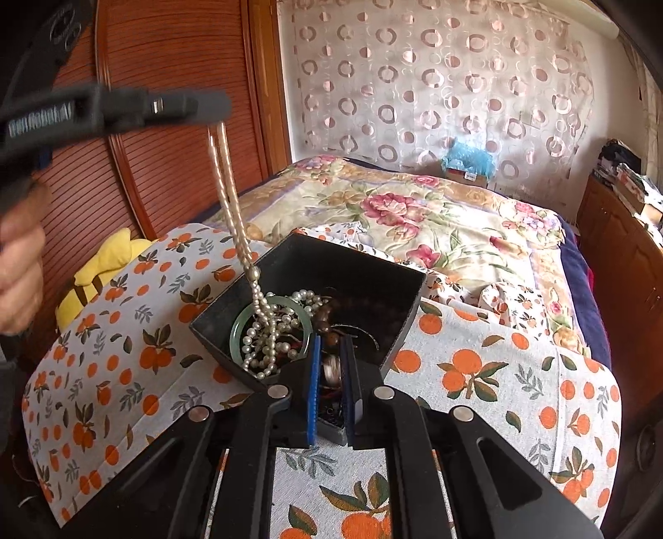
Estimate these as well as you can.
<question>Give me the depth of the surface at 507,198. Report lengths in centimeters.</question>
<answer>95.8 cm.</answer>
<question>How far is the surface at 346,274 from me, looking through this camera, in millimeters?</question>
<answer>216 mm.</answer>
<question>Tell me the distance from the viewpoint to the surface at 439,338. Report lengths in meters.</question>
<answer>0.201 m.</answer>
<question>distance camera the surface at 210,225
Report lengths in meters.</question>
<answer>0.799 m.</answer>
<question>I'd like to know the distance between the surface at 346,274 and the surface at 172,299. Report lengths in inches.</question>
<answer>8.1 in.</answer>
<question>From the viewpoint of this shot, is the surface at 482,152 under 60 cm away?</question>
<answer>No.</answer>
